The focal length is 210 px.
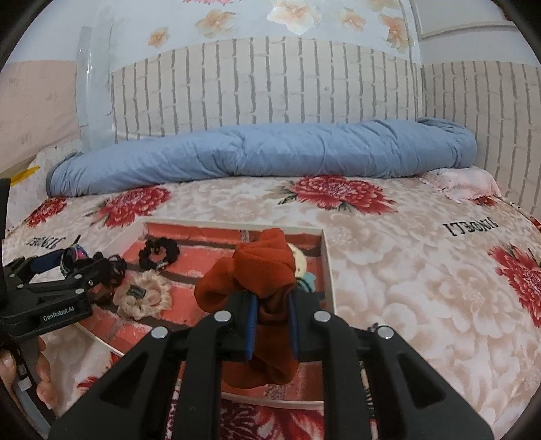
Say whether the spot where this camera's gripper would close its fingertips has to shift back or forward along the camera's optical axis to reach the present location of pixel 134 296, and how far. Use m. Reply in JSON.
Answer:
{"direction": "forward", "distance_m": 0.062}

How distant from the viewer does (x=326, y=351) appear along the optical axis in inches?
2.37

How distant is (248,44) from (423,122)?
930 millimetres

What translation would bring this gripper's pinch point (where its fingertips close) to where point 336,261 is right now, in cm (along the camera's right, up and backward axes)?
(9.2, -1.9, -15.2)

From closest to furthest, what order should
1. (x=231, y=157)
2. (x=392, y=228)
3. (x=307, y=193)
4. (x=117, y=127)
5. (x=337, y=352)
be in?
(x=337, y=352), (x=392, y=228), (x=307, y=193), (x=231, y=157), (x=117, y=127)

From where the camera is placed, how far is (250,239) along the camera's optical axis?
0.325 m

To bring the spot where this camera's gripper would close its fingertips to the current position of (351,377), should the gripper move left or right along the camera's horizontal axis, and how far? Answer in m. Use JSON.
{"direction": "right", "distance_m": 0.022}

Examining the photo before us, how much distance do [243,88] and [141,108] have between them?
566 millimetres

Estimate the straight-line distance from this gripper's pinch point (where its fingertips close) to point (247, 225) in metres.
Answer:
0.196

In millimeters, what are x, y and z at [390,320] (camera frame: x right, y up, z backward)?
(132, -109, -184)

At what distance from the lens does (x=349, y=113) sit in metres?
0.928

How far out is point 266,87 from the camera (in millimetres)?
857

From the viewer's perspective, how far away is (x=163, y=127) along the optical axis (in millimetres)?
906

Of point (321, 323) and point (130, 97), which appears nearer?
point (321, 323)

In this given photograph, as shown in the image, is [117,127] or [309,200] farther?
[117,127]

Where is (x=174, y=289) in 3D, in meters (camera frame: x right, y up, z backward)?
(-0.122, -0.085, -0.235)

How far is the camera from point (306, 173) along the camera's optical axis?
616 millimetres

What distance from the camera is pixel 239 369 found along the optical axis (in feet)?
0.333

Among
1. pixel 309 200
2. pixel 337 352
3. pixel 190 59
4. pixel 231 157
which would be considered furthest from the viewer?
pixel 190 59

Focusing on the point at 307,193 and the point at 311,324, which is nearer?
the point at 311,324

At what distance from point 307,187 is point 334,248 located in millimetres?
273

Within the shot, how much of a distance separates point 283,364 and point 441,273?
0.275 m

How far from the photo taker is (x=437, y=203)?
0.451m

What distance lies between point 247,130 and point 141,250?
0.556 metres

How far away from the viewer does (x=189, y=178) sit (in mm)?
616

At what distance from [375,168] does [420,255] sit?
1.350 feet

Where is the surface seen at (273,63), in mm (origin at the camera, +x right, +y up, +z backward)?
(13, 769, -795)
